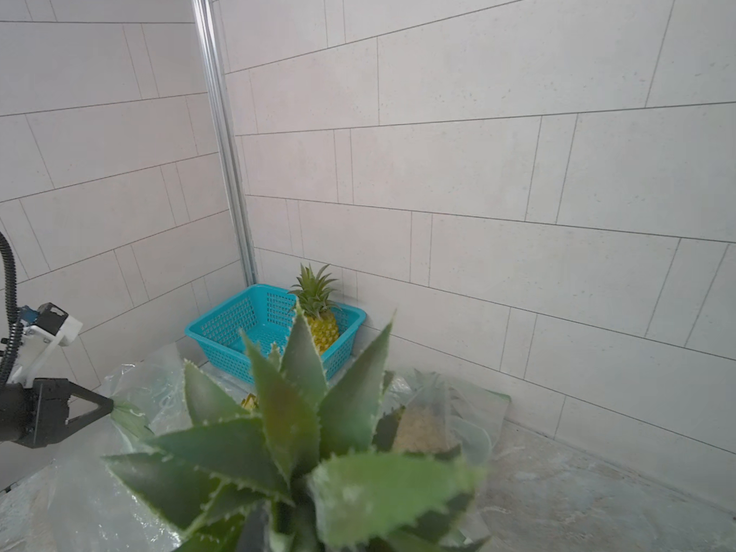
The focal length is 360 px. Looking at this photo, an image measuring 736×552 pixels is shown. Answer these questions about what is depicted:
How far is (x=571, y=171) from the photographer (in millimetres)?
530

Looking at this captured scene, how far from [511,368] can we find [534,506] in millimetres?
192

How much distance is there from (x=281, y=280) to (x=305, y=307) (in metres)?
0.185

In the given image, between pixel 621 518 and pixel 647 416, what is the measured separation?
0.135 m

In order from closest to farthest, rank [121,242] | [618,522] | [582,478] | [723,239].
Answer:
[723,239] → [618,522] → [582,478] → [121,242]

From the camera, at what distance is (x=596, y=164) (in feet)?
1.690

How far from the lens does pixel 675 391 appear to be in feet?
1.851

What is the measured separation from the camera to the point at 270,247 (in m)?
0.873

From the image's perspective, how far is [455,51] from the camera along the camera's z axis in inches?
21.32

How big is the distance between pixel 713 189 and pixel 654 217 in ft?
0.163

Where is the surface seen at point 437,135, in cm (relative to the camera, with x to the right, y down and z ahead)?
(9.6, -19.6, 59.1)

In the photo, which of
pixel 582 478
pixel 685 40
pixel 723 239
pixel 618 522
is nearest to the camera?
pixel 685 40

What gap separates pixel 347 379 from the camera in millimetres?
83

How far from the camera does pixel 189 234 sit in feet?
2.638

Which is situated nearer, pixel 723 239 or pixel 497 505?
pixel 723 239

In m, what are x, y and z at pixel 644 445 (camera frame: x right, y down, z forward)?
(0.388, 0.232, 0.607)

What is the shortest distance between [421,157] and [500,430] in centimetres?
42.9

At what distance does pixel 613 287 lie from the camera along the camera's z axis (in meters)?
0.556

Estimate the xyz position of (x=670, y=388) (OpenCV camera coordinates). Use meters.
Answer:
(0.389, 0.141, 0.565)

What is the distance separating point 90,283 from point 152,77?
1.342 feet

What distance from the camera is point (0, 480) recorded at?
0.556 m

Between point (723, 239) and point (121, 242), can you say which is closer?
point (723, 239)

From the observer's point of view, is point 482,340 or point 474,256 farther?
point 482,340
